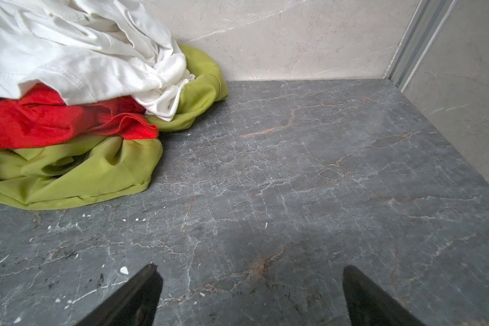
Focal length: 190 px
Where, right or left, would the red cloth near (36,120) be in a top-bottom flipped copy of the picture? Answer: left
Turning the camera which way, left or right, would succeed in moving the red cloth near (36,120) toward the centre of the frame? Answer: left
